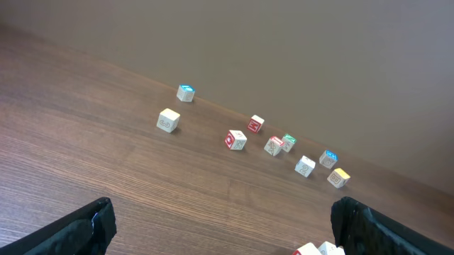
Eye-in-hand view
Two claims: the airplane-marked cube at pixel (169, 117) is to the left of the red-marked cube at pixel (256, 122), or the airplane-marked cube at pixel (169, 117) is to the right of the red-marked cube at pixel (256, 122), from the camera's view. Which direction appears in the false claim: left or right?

right

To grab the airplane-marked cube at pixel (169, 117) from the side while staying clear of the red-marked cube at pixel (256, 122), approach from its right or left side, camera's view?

left

